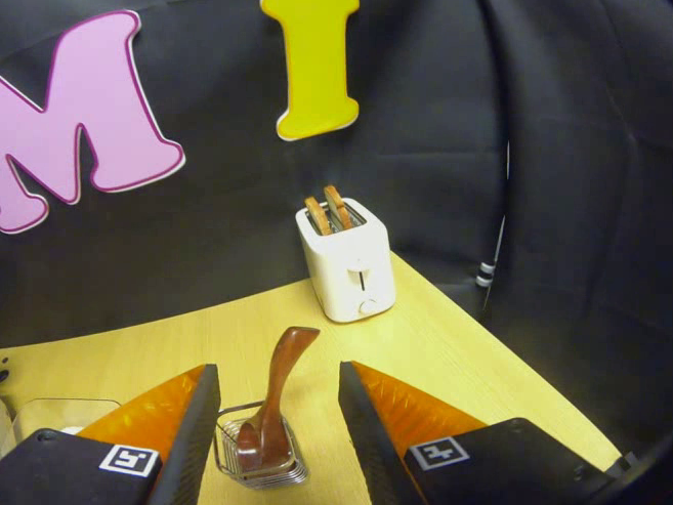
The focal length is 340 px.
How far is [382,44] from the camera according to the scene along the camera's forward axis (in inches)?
17.55

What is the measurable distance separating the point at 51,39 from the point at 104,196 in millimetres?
299

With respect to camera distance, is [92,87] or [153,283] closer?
[92,87]

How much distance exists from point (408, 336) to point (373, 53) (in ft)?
1.692

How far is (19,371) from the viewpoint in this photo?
1.429 feet

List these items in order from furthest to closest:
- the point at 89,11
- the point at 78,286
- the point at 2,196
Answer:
the point at 78,286
the point at 2,196
the point at 89,11

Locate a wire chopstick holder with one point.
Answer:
(262, 456)

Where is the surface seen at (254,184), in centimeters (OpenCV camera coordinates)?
(-13.4, -12.7, 52.1)

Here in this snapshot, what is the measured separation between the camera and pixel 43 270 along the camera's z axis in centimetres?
41.7

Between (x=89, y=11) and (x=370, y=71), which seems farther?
(x=370, y=71)

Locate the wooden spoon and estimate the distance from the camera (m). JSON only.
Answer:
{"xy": [278, 394], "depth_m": 0.285}

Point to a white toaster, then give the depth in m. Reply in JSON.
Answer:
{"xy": [349, 265], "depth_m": 0.475}

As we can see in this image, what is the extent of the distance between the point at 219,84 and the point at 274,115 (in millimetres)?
102

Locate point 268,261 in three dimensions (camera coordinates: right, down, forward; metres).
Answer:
(-0.131, 0.021, 0.630)

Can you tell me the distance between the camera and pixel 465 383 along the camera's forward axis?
1.248ft

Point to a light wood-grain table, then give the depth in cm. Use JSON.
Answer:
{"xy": [436, 363], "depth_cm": 42.5}

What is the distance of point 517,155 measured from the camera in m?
0.542

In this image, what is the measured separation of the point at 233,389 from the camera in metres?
0.431

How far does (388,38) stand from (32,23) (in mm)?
571

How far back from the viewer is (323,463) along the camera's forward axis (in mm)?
302

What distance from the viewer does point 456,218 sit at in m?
0.665
